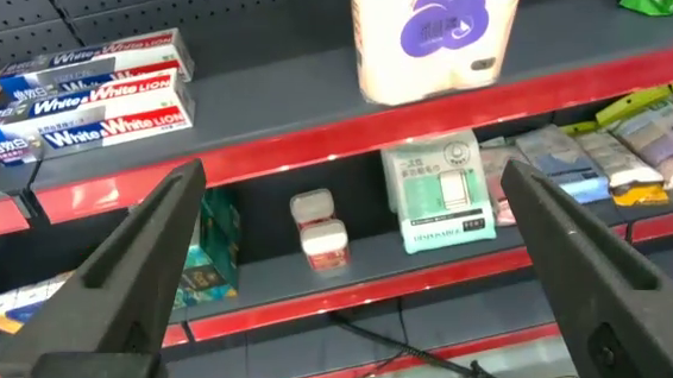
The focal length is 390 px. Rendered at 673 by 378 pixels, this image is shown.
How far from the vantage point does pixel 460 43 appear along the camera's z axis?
0.38 meters

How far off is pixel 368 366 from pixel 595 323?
3.063 feet

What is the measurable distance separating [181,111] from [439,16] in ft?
0.92

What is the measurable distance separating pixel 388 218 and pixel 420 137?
14.44 inches

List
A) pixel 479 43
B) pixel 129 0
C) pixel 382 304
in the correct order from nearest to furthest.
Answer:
pixel 479 43 < pixel 129 0 < pixel 382 304

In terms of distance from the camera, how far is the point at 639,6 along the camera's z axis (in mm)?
467

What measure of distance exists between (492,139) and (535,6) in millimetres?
395

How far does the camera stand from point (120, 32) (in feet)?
1.92

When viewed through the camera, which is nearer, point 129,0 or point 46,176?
point 46,176

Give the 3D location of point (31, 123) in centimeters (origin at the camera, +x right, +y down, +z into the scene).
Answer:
(-31.8, -6.9, 39.3)

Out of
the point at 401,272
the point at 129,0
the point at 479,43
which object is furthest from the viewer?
the point at 401,272

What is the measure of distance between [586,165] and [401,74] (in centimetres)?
59.3

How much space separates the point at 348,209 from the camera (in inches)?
31.56

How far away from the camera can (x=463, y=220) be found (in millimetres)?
721

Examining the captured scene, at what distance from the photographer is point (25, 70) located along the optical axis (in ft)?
1.49

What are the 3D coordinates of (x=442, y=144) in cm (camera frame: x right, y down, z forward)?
(19.9, -8.3, 72.7)

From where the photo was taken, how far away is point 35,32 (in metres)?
0.56

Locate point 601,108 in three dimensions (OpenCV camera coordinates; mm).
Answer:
(590, -179, 872)

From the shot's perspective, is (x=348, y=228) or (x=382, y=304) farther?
(x=382, y=304)

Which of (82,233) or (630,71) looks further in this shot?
(82,233)

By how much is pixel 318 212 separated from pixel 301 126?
1.080 feet

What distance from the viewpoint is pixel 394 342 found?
3.125 ft

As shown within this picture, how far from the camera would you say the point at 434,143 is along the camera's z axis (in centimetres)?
72.7
